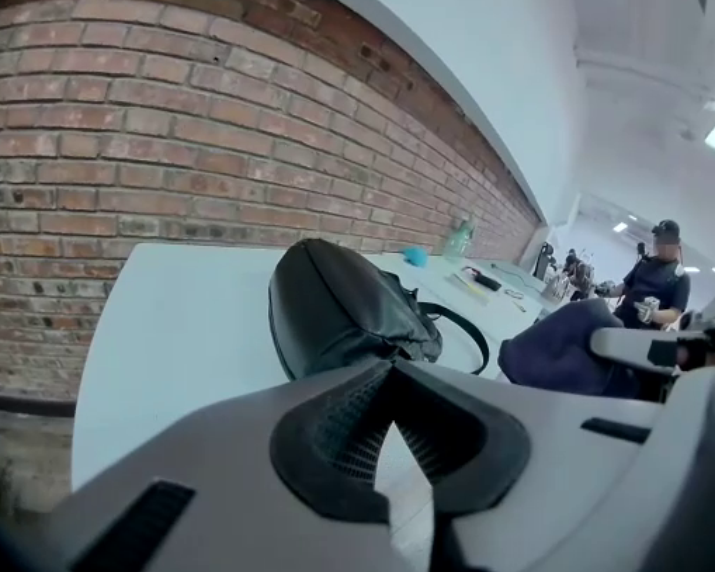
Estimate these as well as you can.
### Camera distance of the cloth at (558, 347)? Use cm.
13.2 centimeters.

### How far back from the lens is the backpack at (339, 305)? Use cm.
28.1 centimeters.

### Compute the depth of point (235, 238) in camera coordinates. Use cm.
54.6 centimeters.

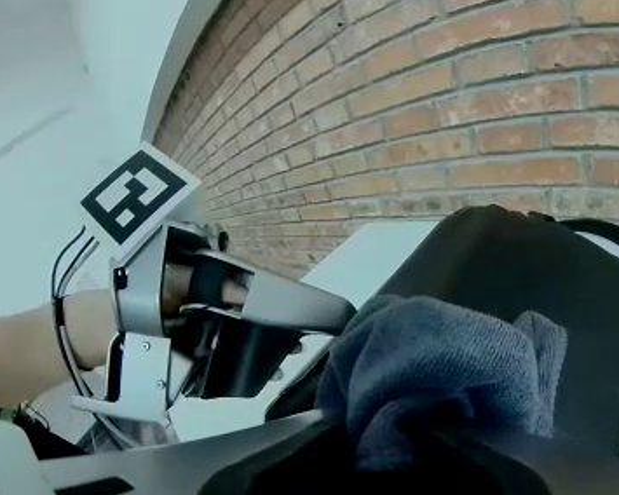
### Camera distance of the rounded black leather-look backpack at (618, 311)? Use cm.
9.7 centimeters.

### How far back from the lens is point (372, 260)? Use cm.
50.5 centimeters.

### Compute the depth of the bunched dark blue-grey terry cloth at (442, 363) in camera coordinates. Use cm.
8.2 centimeters.

